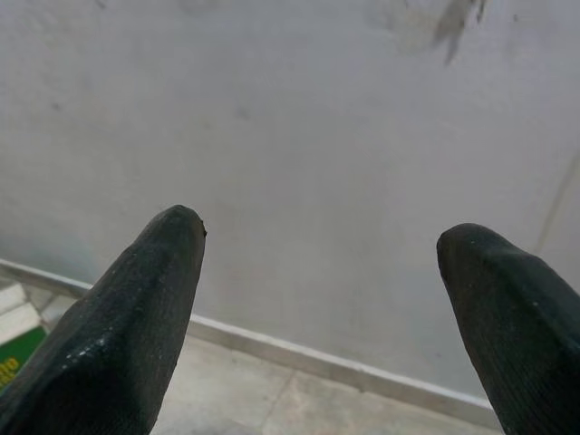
> Where along the depth axis is the point at column 117, row 198, counting from the camera, in inches?
31.8
> What's the camera depth reading for the point at column 422, row 58, in inches?
17.6
> What's the depth to the point at column 347, row 166, in inches?
22.0
> Which lies at a shorter distance from the camera: the point at column 363, row 101 or the point at column 526, row 411?
point at column 526, row 411
> Measure the point at column 59, row 226 to the point at column 526, row 411, straight line. Answer in inches.
42.5
> Which is more close to camera, the point at column 59, row 226 or the point at column 499, row 147?
point at column 499, row 147
